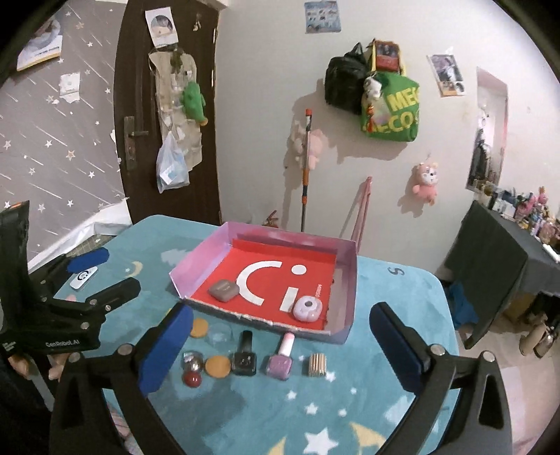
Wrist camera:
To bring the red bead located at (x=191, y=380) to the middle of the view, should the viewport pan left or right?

left

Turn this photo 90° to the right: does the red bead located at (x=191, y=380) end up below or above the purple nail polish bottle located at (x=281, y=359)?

above

